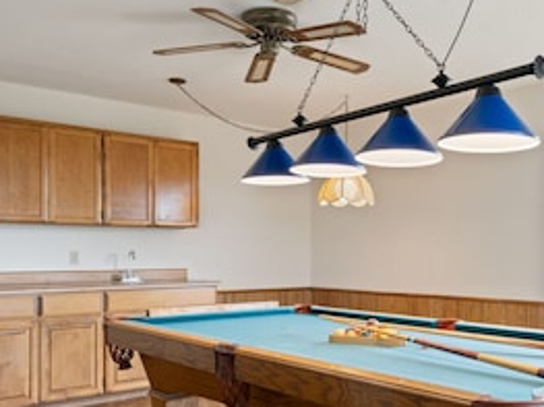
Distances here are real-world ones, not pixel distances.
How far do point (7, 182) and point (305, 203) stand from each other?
3.09 metres

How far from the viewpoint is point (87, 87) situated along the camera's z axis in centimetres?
538

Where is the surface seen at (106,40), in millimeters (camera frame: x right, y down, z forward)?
(-994, -995, 4120)

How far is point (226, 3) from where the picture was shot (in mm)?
3388

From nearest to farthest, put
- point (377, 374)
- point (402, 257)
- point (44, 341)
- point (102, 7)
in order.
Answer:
point (377, 374) < point (102, 7) < point (44, 341) < point (402, 257)

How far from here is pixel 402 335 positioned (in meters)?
2.72

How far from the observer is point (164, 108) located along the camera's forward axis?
6017 mm

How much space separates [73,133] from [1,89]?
0.65 meters

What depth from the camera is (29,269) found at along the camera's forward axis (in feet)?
17.6

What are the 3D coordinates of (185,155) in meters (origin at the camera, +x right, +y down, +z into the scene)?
(-0.74, -0.41, 5.77)

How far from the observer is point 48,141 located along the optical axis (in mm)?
5121

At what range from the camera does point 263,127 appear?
6641 mm

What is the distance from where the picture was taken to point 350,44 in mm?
3969

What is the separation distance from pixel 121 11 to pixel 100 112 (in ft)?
7.28

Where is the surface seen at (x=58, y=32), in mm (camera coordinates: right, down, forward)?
(-1245, -1011, 4027)

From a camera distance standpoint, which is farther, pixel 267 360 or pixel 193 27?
pixel 193 27

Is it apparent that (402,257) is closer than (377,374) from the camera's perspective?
No

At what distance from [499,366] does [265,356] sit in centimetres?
82

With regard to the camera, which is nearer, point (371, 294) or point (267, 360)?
point (267, 360)

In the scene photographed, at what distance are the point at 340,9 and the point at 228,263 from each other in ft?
11.5

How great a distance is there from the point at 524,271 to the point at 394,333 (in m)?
2.54

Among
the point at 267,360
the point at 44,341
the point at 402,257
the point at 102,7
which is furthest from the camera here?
the point at 402,257

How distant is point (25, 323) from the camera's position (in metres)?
4.69
